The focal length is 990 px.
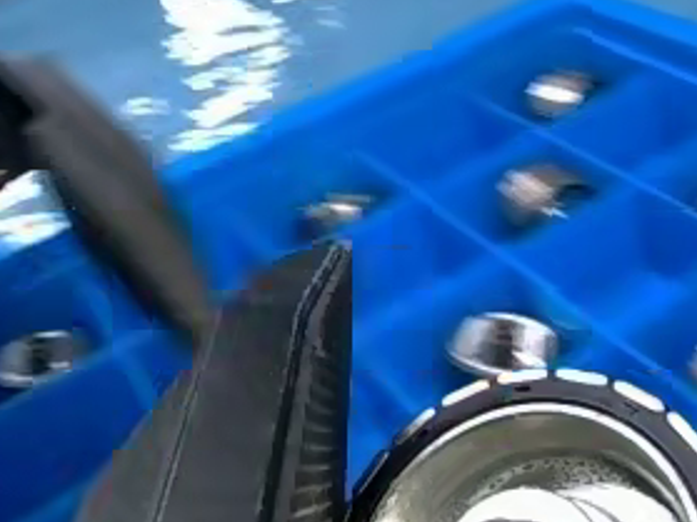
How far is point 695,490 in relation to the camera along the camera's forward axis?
0.077m

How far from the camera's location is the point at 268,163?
13.88 inches

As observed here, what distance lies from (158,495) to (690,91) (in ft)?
1.029

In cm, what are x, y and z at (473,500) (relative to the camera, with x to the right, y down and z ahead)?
(1.1, 2.0, 8.3)

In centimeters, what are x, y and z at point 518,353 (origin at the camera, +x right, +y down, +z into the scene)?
(4.8, 2.6, 27.6)

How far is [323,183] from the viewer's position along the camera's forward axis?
363 millimetres

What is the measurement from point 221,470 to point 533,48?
13.42 inches

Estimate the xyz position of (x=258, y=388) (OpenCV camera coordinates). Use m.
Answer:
(-0.006, 0.009, 0.073)

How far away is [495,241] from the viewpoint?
0.329 metres

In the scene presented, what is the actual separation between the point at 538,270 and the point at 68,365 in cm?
14.8

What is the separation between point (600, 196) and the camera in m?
0.324

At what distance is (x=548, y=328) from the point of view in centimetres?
28.2

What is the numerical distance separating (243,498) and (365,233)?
0.863 feet

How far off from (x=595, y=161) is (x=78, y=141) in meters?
0.203

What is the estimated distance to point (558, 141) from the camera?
33.9 cm

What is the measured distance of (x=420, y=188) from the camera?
37.5 centimetres

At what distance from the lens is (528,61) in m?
0.383

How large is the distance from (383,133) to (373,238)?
5.7 cm
